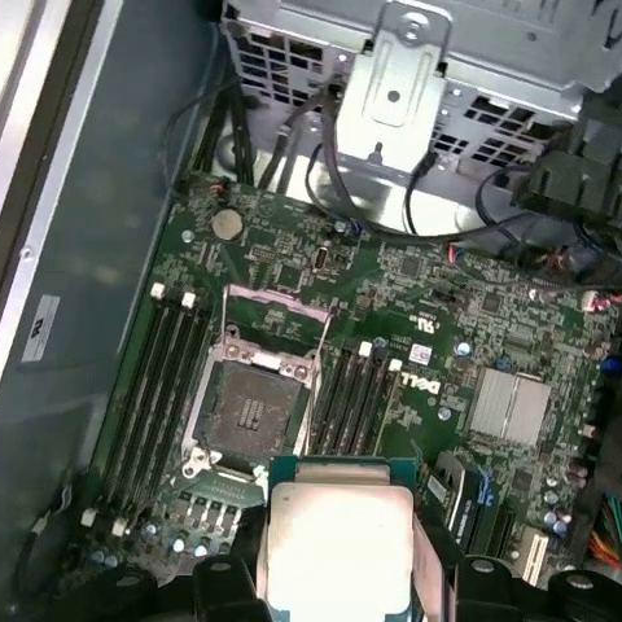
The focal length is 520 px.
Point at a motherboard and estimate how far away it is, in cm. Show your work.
Location: (292, 333)
Edge pixels: (121, 370), (583, 439)
Apparent size = sqrt((583 - 121)^2 + (439 - 370)^2) = 467 px
Actual size: about 30.6 cm
Distance from the camera = focal length * actual size / apparent size = 520 * 30.6 / 467 = 34.1 cm
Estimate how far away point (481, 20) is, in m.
0.263
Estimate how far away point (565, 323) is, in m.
0.338
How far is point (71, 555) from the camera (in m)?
0.328
